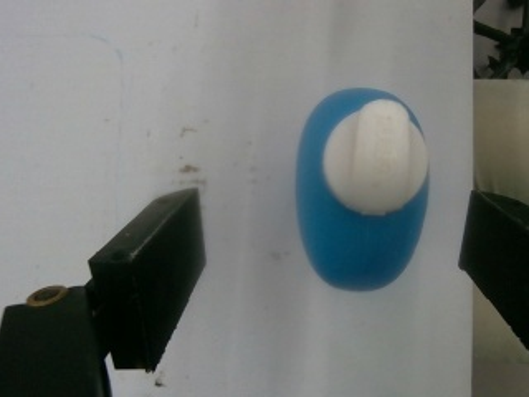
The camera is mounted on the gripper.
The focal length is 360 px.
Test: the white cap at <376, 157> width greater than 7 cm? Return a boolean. false
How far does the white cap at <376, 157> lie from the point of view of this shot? I'd estimate 10.3 cm.
